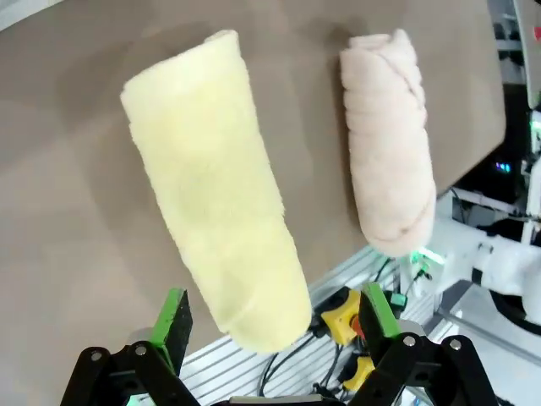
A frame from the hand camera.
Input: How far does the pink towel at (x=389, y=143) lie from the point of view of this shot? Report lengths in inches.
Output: 9.8 inches.
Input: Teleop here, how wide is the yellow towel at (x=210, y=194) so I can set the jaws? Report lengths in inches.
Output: 3.0 inches.
